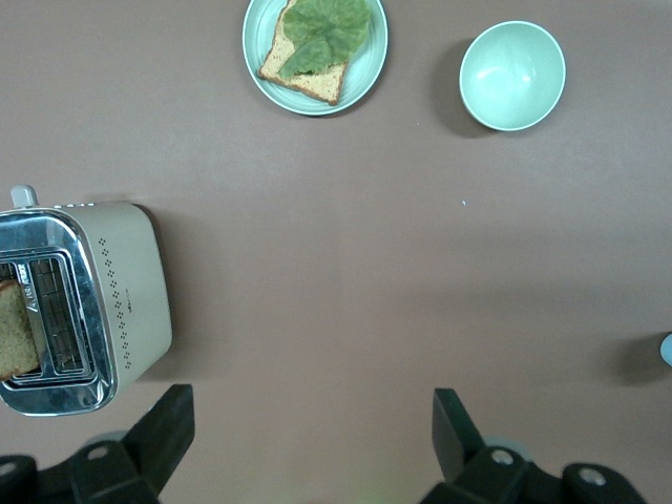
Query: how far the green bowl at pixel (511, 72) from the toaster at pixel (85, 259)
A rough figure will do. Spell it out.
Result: fifty-nine centimetres
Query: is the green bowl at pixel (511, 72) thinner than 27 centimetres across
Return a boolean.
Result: true
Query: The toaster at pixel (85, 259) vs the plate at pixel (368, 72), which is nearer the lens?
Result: the toaster
